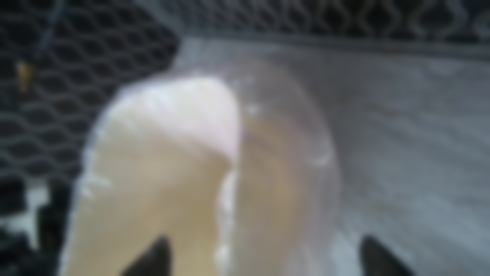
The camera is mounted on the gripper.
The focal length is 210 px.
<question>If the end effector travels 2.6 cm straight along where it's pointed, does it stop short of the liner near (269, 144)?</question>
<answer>yes</answer>
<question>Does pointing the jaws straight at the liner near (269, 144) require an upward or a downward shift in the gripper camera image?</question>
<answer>up</answer>
